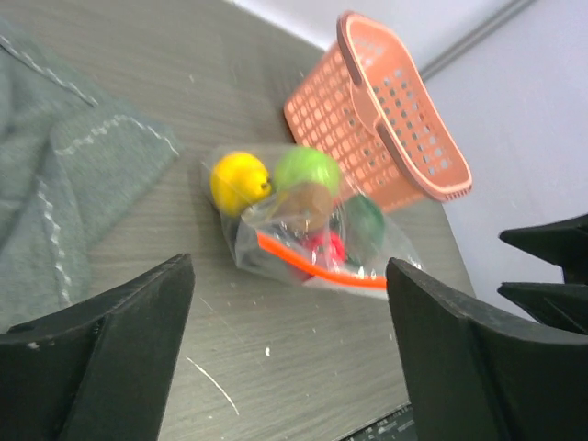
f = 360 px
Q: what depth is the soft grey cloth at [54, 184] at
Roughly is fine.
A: about 12 in
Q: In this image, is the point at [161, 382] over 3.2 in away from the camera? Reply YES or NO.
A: YES
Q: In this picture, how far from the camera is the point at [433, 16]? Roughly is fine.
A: about 32 in
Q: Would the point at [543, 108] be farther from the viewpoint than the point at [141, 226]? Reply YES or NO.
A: YES
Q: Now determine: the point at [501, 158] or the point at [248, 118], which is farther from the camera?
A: the point at [501, 158]
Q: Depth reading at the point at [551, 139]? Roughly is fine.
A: about 30 in
